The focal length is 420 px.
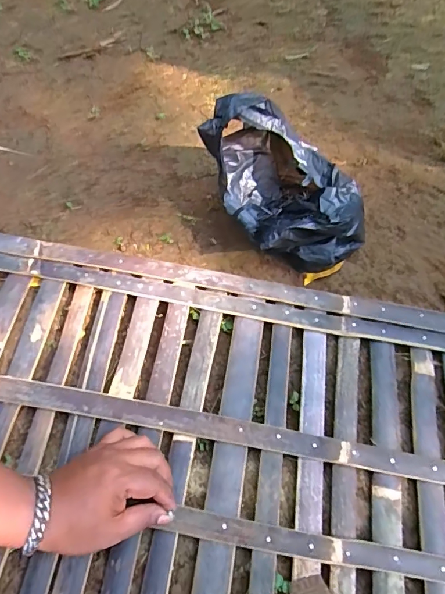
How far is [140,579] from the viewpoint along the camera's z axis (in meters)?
0.404

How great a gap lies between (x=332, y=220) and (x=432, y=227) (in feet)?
0.753

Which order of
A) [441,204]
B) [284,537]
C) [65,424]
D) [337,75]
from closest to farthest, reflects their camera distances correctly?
[284,537]
[65,424]
[441,204]
[337,75]

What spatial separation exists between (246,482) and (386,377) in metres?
0.211

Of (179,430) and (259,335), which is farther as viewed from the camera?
(259,335)

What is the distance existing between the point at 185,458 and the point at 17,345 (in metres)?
0.238

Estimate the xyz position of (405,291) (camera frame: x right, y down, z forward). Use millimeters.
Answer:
(248, -7, 578)

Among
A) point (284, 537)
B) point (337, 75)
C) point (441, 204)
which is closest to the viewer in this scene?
point (284, 537)

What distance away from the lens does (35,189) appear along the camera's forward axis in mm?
602

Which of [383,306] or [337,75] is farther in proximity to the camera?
[337,75]

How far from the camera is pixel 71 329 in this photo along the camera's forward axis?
50.2 cm

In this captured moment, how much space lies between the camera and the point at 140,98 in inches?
27.21

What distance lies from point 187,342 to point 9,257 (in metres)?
0.251

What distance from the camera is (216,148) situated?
1.641 feet

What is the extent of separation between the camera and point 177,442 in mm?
458

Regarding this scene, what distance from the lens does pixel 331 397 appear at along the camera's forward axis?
19.91 inches

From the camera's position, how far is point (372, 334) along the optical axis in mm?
525

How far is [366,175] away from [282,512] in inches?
19.67

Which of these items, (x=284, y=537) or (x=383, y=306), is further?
(x=383, y=306)

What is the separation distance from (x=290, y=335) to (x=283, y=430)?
0.386 feet

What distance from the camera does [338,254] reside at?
0.566m

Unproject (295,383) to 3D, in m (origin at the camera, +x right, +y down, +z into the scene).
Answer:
(0.089, 0.106, 0.513)

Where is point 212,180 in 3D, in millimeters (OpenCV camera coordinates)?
(-15, -173, 630)
